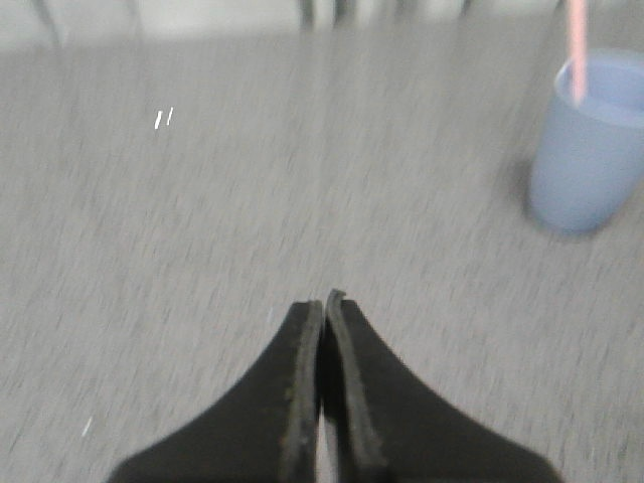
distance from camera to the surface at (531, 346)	301 mm
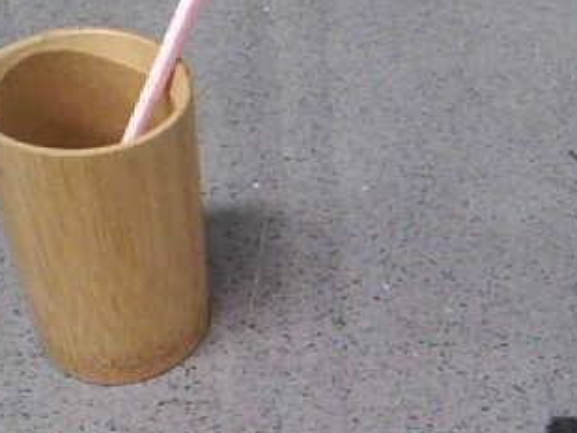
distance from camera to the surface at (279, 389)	396 mm
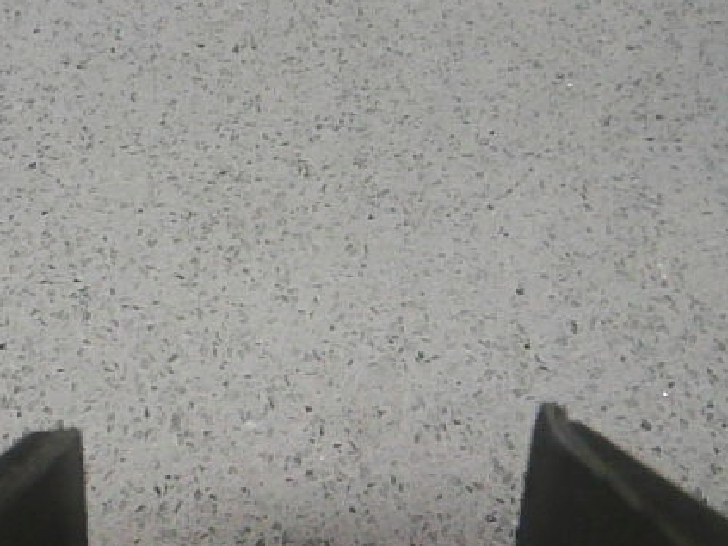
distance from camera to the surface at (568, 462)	102 mm
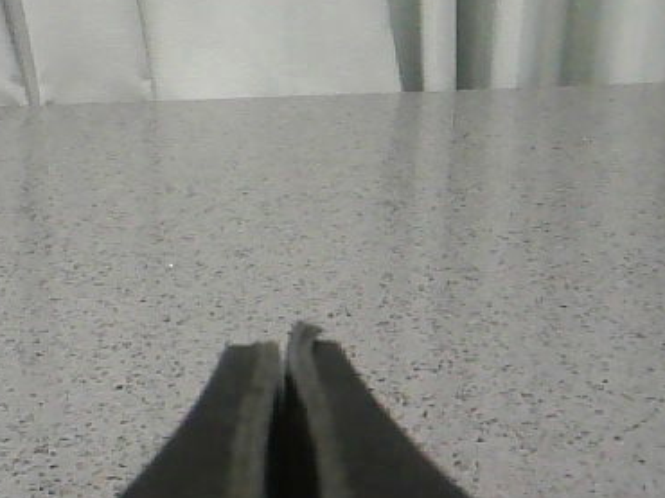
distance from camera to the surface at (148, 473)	84 mm
